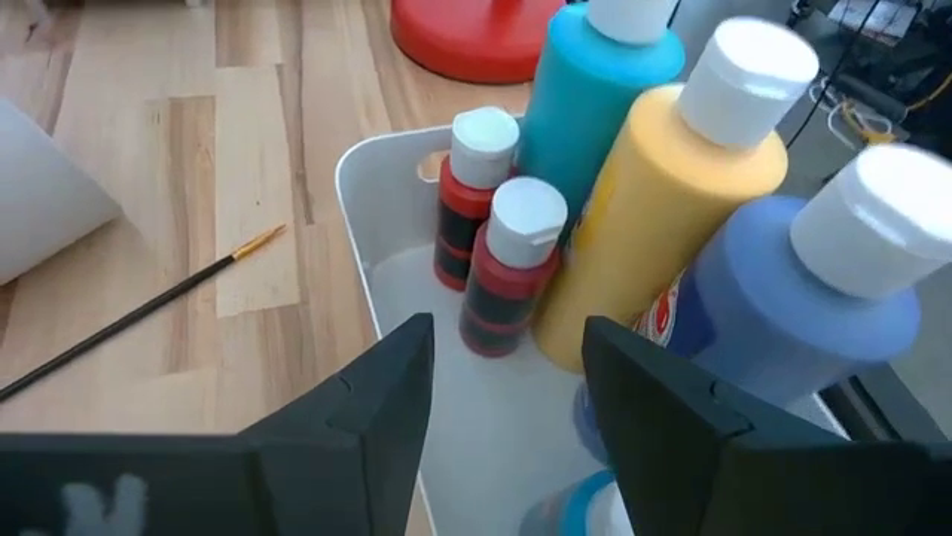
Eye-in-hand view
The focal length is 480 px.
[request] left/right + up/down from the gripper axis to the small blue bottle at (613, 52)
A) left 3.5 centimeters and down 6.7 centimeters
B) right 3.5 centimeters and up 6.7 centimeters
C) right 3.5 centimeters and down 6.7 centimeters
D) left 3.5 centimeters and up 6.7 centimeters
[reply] B
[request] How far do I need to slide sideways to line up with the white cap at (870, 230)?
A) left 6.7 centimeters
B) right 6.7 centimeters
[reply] B
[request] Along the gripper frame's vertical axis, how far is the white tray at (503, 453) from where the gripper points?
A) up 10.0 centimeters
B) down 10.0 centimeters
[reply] B
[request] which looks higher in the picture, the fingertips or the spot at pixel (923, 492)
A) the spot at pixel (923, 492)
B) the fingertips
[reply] B
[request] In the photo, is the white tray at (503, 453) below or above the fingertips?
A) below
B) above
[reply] A
